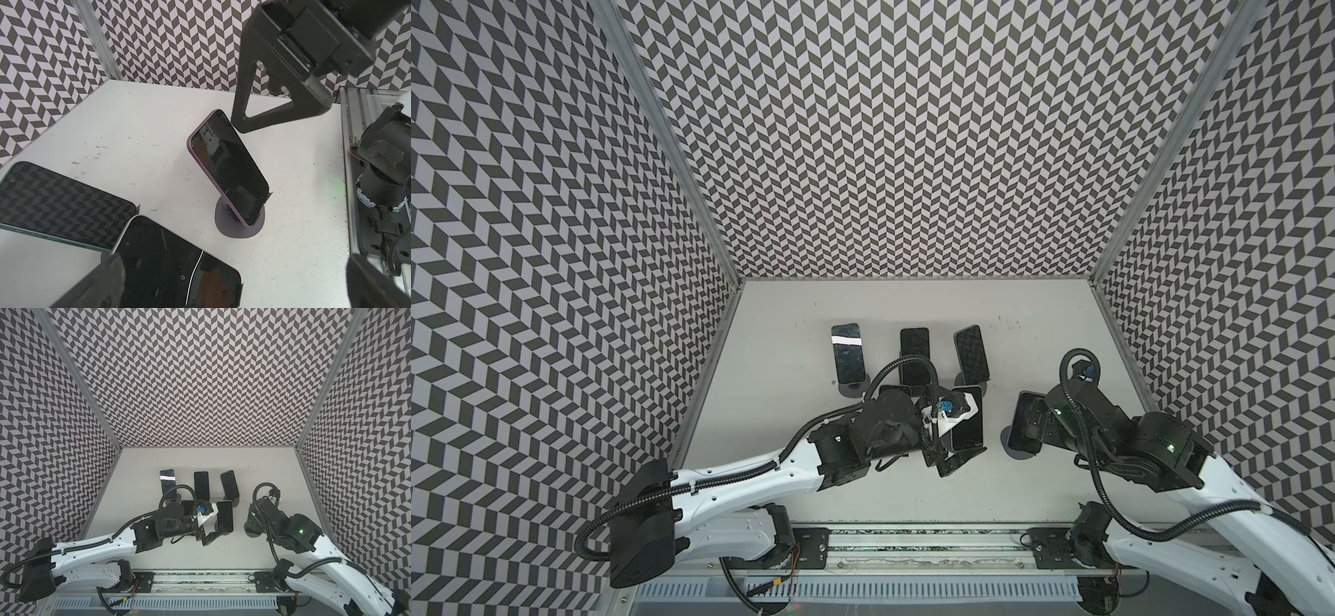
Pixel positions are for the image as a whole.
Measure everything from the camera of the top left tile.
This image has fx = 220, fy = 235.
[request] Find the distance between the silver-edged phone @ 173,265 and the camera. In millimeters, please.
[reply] 218 millimeters.
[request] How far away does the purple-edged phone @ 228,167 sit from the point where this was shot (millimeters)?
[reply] 291 millimeters.
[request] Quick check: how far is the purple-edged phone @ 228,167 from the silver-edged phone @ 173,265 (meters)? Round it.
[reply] 0.12 meters.
